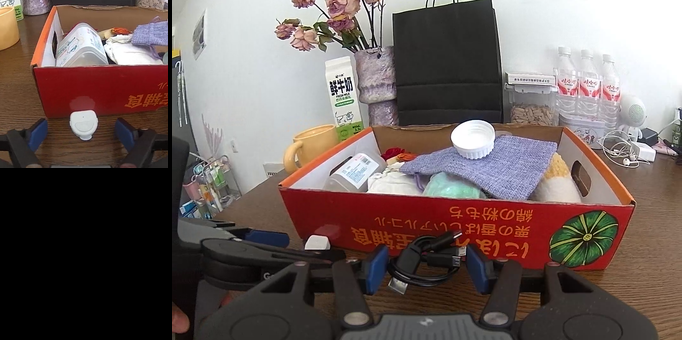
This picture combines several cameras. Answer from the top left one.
60 mm of clearance, enough for the small white tag at <84, 126>?
Answer:
yes
Estimate, in the real 3D scene, the distance from the small white tag at <84, 126> to the plastic bottle at <82, 47>.
Answer:
81 mm
